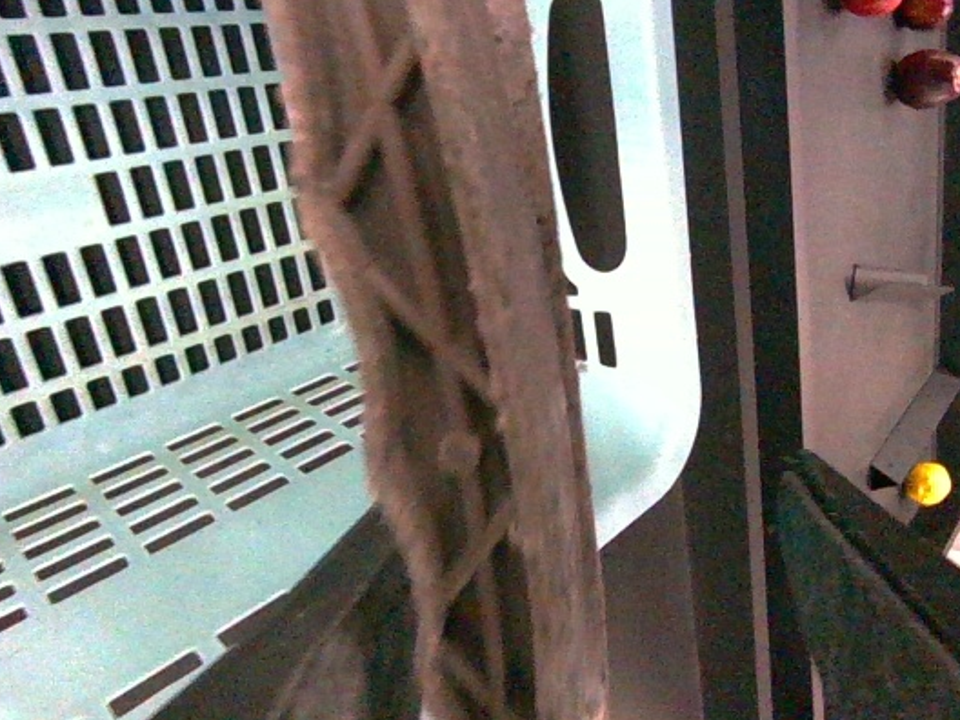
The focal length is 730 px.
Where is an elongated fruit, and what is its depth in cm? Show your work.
Position in the image: (930, 79)
Edges: (930, 50), (930, 106)
Apparent span = 106 - 50 = 56 px
Physical span ≈ 7.5 cm
Distance = focal length · physical span / apparent span = 730 · 7.5 / 56 = 97.8 cm
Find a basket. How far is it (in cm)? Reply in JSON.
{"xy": [166, 384], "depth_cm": 31.6}
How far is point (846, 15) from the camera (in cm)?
84.6
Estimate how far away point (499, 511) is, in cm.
7.5
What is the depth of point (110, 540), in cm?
25.6
